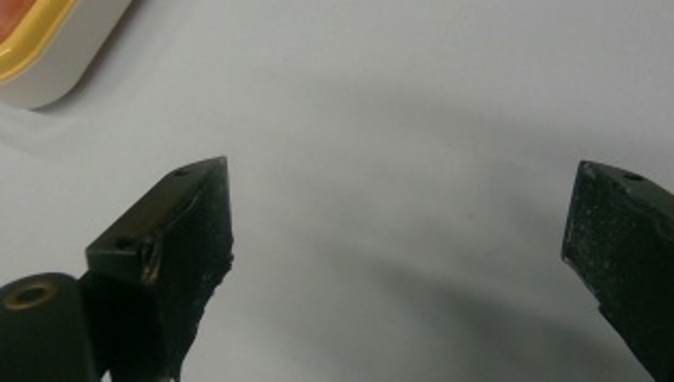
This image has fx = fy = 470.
Tell me how far into the scene point (587, 33) sits, measured from the camera.
(A) 75 millimeters (B) 161 millimeters
Answer:
B
need distance point (554, 230) to the dish located at (59, 39)
(A) 388 millimeters (B) 783 millimeters (C) 96 millimeters (D) 193 millimeters
Answer:
D
Is it the dish located at (59, 39) or point (172, 26) that's farther from the camera?
(A) point (172, 26) (B) the dish located at (59, 39)
Answer:
A
